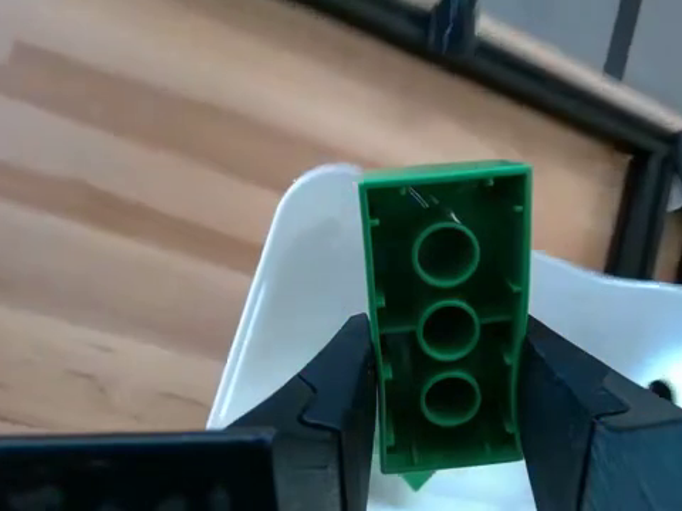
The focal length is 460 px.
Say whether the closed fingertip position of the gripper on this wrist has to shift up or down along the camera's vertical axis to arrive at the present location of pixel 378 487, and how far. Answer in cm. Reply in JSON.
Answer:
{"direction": "down", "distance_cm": 10.4}

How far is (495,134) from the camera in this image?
0.262 m

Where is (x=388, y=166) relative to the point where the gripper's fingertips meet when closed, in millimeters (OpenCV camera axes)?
(3, -67, 145)

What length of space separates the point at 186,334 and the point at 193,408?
0.118ft

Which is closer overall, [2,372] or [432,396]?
[432,396]

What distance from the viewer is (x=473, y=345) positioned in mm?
90

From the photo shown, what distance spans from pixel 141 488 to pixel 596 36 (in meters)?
1.615

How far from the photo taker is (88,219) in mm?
230

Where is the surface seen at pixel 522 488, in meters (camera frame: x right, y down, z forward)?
(0.102, 0.132, 0.247)

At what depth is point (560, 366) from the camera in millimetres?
74

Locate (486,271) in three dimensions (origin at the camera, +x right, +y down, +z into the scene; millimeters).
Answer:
(30, 3, 91)

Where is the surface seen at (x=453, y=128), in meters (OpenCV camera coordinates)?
(0.065, -0.073, 0.259)

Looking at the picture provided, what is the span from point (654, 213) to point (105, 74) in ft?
1.007

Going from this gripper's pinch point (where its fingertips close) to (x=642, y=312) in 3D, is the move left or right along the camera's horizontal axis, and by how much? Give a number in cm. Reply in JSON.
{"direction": "right", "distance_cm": 11.7}

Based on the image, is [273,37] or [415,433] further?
[273,37]

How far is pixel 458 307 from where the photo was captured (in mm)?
94

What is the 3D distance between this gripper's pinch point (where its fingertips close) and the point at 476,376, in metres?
0.014

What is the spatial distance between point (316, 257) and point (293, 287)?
0.013 meters

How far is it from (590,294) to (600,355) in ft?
0.108

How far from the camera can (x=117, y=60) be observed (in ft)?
0.774

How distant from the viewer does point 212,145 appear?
9.46 inches

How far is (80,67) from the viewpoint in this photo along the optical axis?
0.233 meters

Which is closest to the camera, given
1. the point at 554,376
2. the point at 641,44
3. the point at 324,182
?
the point at 554,376

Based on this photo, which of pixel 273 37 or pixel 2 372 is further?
pixel 273 37

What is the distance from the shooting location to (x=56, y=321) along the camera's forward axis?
0.737 feet

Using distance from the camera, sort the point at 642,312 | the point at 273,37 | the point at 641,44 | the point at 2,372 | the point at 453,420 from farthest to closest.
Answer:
1. the point at 641,44
2. the point at 273,37
3. the point at 2,372
4. the point at 642,312
5. the point at 453,420
